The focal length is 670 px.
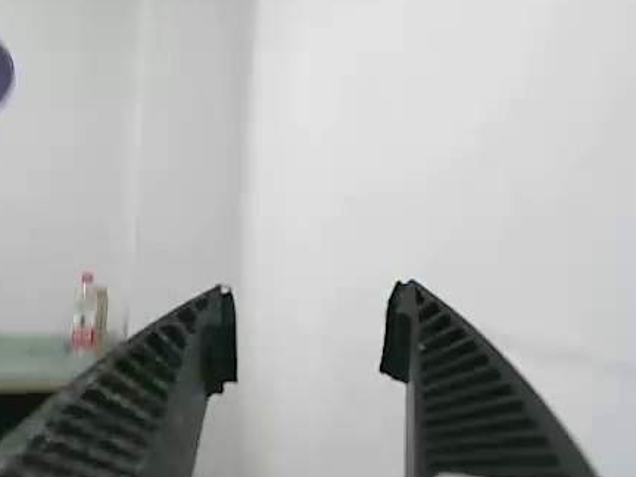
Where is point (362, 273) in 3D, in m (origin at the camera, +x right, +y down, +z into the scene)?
(0.071, 0.055, 1.071)

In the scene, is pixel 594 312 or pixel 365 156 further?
pixel 365 156

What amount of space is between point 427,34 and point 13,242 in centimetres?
136.1

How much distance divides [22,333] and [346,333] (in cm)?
110.0

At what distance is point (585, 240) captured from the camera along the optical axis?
68.4 cm

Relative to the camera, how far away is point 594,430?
68.2cm

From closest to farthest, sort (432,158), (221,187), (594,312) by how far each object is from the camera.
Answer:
(594,312) → (432,158) → (221,187)

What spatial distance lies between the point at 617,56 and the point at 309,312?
2.434 ft

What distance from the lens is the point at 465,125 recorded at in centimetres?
84.7

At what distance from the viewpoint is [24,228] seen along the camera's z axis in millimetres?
1808

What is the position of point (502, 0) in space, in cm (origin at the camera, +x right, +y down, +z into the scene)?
(21.9, -28.2, 78.6)

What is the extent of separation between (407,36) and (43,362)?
1.20 metres

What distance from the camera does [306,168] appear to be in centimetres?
125.6

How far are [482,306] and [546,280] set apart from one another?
0.11m

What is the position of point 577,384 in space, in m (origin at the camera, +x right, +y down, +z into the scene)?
(0.259, 0.145, 0.699)

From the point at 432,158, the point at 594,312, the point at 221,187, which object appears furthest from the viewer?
the point at 221,187

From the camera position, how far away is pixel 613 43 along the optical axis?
645 mm

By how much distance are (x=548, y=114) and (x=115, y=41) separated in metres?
1.46

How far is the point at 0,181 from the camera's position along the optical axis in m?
1.79

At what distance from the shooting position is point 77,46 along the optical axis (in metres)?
1.84

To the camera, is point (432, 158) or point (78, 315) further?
point (78, 315)

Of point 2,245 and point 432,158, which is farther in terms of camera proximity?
point 2,245

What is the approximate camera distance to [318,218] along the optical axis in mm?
1211
